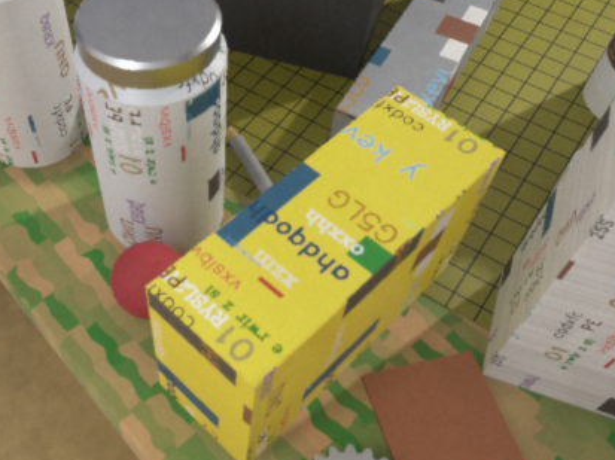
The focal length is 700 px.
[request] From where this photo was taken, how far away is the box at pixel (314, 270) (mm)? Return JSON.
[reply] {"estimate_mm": 293}
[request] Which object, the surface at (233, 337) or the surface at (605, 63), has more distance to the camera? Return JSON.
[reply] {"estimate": "surface at (605, 63)"}
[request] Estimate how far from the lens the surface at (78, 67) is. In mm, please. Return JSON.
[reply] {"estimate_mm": 313}
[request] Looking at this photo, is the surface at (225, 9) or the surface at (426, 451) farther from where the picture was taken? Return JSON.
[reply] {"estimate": "surface at (225, 9)"}
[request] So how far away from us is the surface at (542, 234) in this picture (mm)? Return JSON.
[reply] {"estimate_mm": 360}
